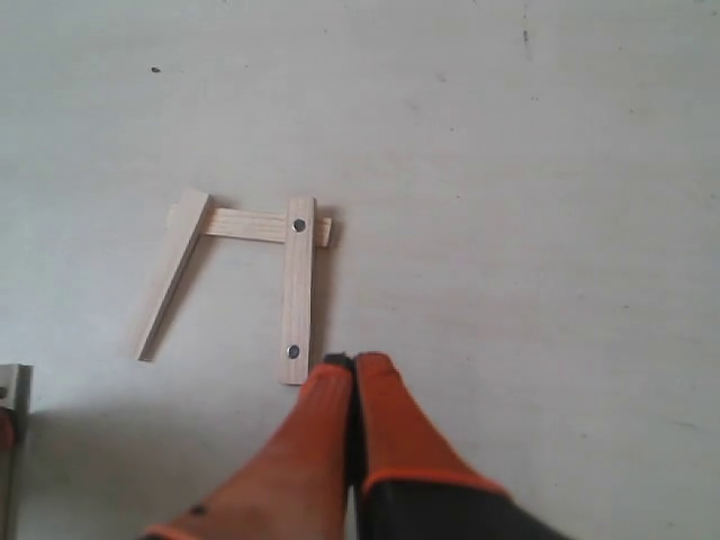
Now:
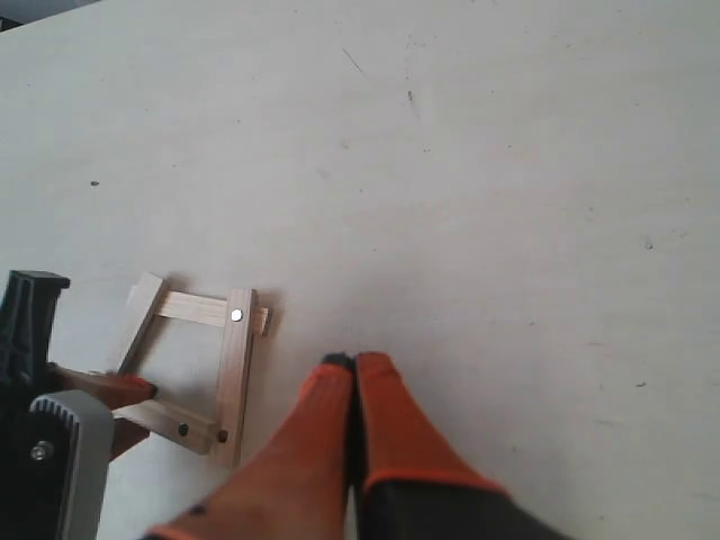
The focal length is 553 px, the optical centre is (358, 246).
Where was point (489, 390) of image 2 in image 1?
[564, 370]
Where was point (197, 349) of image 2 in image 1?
[243, 266]
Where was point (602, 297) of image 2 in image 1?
[709, 293]
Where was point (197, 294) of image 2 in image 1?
[249, 210]
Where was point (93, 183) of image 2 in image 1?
[154, 69]
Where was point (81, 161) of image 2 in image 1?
[142, 43]
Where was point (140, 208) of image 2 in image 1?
[200, 106]
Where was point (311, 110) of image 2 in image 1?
[408, 34]
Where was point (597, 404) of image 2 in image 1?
[684, 406]
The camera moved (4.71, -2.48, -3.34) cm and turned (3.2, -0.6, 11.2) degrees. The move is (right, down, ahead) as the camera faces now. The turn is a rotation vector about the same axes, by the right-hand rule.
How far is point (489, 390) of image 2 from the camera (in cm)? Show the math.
Match in image 1: (564, 370)
Lens distortion: small
With the camera's turn undone = (564, 370) rotated by (-3.2, 0.6, -11.2) degrees = (597, 359)
Disparity in x = 597 − 489 = 108 px
Pixels from centre = 597 − 358 = 239 px
Depth = (focal length × move right − pixels from centre × move ahead) ÷ disparity = (553 × 4.71 − 239 × (-3.34)) ÷ 108 = (2604.63 − (-798.26)) ÷ 108 = 3402.89 ÷ 108 = 31.5 cm
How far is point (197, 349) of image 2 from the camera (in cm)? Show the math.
Match in image 1: (243, 266)
Lens distortion: small
With the camera's turn undone = (243, 266) rotated by (-3.2, 0.6, -11.2) degrees = (258, 318)
Disparity in x = 258 − 197 = 61 px
Pixels from centre = 258 − 358 = -100 px
Depth = (focal length × move right − pixels from centre × move ahead) ÷ disparity = (553 × 4.71 − (-100) × (-3.34)) ÷ 61 = (2604.63 − 334) ÷ 61 = 2270.63 ÷ 61 = 37.2 cm
